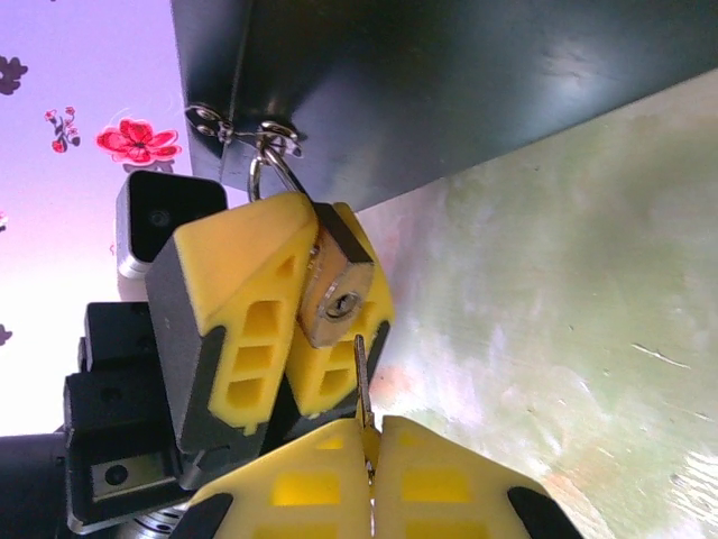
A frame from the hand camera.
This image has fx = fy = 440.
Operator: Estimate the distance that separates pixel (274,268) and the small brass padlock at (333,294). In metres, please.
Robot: 0.016 m
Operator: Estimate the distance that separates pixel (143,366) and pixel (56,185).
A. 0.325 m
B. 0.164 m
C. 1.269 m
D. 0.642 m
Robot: D
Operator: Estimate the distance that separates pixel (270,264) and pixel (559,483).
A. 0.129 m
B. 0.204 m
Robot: A
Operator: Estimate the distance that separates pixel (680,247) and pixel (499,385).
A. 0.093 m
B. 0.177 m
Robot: A
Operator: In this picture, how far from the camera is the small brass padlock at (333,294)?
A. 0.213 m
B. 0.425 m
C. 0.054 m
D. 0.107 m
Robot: D
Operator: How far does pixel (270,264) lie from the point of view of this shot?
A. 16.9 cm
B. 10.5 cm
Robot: B
